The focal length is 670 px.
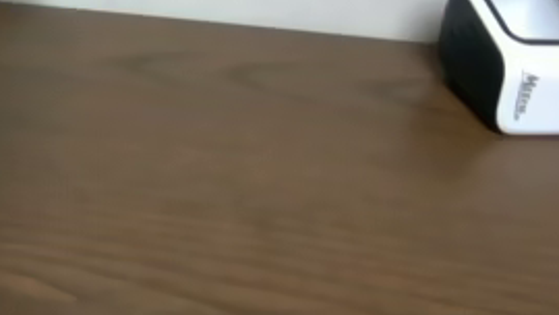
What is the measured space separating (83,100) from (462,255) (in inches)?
10.30

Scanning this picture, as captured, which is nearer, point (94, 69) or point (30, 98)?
point (30, 98)

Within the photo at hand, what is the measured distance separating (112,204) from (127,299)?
0.072 metres

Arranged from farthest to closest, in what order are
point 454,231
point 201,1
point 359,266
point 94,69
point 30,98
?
point 201,1 → point 94,69 → point 30,98 → point 454,231 → point 359,266

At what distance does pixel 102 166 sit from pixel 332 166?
0.488ft

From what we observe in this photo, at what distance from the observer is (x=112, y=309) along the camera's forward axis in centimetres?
31.4

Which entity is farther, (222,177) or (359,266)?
(222,177)

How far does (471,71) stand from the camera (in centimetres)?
54.7

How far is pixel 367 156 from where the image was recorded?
1.539 ft

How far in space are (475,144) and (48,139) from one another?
29.7 cm

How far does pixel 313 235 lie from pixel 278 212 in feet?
0.083

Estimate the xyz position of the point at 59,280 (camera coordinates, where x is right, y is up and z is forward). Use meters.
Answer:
(-0.108, -0.061, 0.321)

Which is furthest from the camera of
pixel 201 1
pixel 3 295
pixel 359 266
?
pixel 201 1

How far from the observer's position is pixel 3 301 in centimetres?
30.3

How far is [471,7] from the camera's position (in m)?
0.533

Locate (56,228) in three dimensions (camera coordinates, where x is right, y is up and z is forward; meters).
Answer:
(-0.120, -0.039, 0.350)

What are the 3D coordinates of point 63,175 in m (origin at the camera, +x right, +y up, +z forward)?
(-0.130, -0.011, 0.390)

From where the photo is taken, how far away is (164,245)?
358 mm

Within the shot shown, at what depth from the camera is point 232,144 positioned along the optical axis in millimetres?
451

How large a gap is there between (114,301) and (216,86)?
0.760 ft

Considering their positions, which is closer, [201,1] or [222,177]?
[222,177]

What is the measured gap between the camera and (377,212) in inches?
16.55

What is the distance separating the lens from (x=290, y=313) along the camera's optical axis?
0.339 meters
